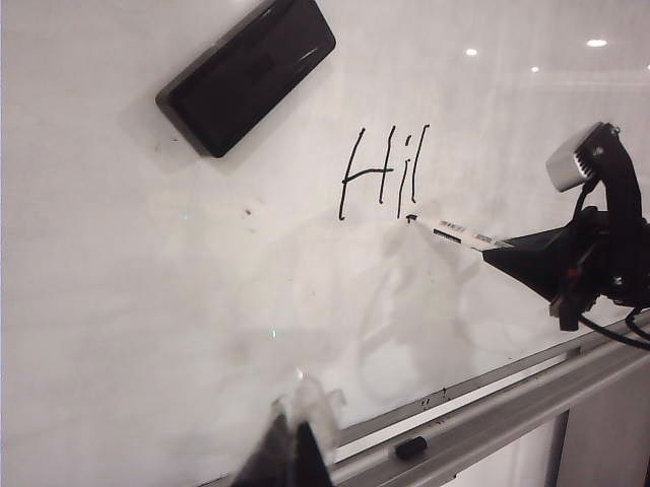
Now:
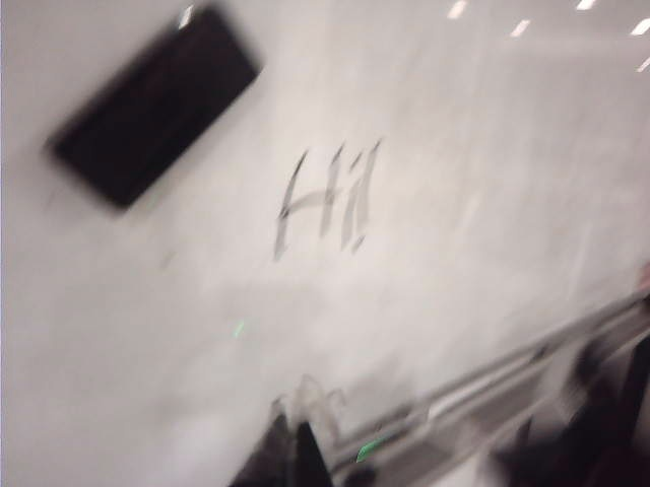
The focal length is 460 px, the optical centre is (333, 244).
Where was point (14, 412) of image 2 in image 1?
[110, 341]
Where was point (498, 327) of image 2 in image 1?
[534, 319]
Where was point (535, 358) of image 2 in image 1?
[571, 356]
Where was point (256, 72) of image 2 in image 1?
[333, 41]
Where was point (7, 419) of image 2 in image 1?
[103, 347]
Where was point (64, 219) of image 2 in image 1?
[167, 163]
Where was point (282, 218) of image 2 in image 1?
[346, 183]
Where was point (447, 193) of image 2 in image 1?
[489, 177]
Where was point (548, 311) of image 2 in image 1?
hidden
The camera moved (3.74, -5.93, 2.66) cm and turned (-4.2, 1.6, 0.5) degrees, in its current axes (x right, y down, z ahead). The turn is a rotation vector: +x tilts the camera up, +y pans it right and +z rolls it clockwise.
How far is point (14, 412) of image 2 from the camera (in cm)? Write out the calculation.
In image 1: (110, 341)
Lens distortion: small
Corrected for the turn = (110, 341) rotated by (4.2, -1.6, -0.5) degrees = (98, 309)
Shift in y = 309 − 412 = -103 px
Pixels from centre = 309 − 244 = 65 px
Depth = (focal length × move down − pixels from centre × move ahead) ÷ shift = (460 × (-5.93) − 65 × 2.66) ÷ (-103) = (-2727.8 − 172.9) ÷ (-103) = -2900.7 ÷ (-103) = 28.2 cm
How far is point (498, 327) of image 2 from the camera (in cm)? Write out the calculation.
In image 1: (534, 319)
Lens distortion: small
Corrected for the turn = (534, 319) rotated by (4.2, -1.6, -0.5) degrees = (518, 282)
Shift in y = 282 − 327 = -45 px
Pixels from centre = 282 − 244 = 38 px
Depth = (focal length × move down − pixels from centre × move ahead) ÷ shift = (460 × (-5.93) − 38 × 2.66) ÷ (-45) = (-2727.8 − 101.08) ÷ (-45) = -2828.88 ÷ (-45) = 62.9 cm
